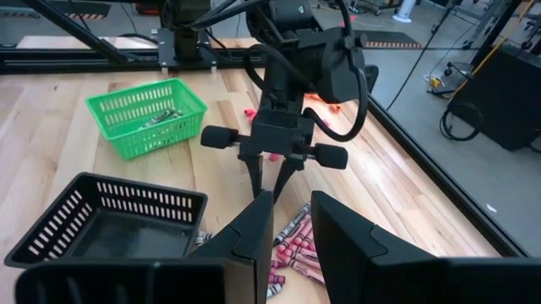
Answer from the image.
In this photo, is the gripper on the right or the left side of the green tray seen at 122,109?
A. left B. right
B. right
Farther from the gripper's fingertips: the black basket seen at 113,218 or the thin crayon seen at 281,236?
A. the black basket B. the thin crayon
A. the black basket
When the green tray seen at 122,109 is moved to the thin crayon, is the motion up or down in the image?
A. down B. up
A. down
